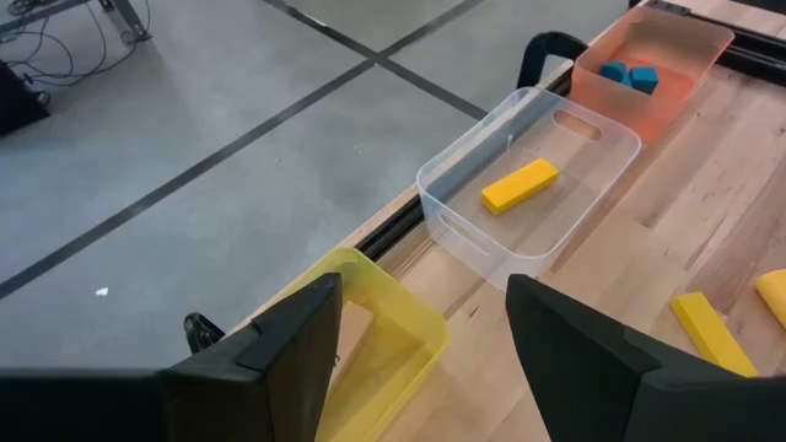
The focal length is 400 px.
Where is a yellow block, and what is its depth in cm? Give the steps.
Location: (716, 344)
Edge pixels: (698, 348), (726, 329)
Size in the image = √((726 - 698)² + (348 - 329)²) = 34 px
True size ≈ 2.8 cm
Distance = focal length × true size / size in the image = 400 × 2.8 / 34 = 32.9 cm
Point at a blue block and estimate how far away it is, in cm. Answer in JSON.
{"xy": [642, 74], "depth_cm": 50.4}
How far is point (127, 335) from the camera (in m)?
1.318
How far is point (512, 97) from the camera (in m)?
0.435
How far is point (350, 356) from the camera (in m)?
0.345
